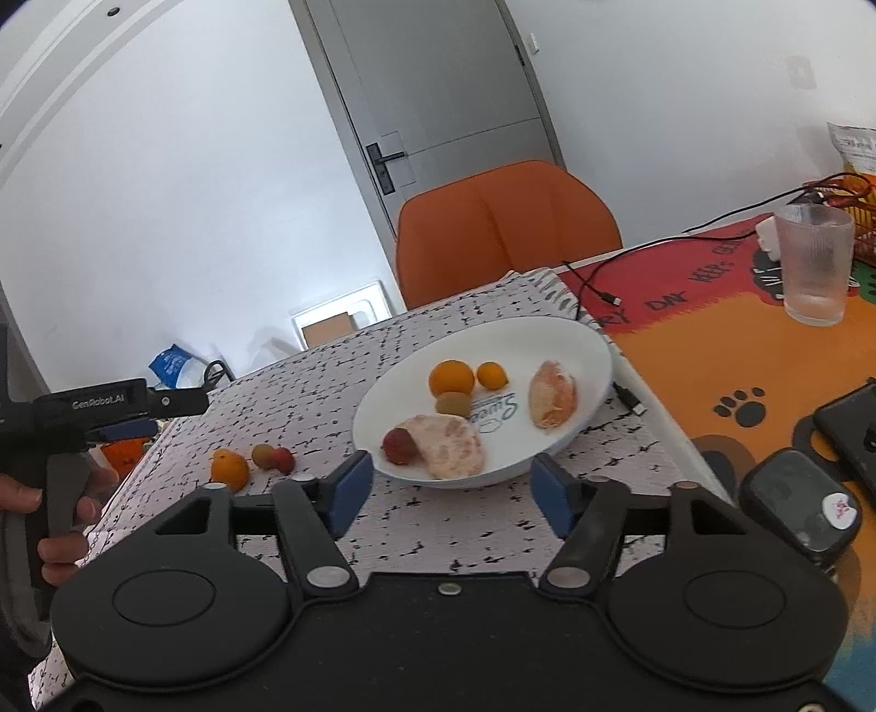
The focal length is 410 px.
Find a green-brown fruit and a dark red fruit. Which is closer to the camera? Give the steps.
Green-brown fruit: pixel (453, 405), depth ≈ 31.9 cm
Dark red fruit: pixel (399, 445), depth ≈ 28.5 cm
Depths: 28.5 < 31.9
Answer: dark red fruit
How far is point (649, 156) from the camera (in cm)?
95.9
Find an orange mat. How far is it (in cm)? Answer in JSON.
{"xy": [712, 350], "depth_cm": 30.5}
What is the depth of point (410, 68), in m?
1.42
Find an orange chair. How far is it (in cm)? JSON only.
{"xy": [506, 230], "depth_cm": 85.9}
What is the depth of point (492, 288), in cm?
59.3
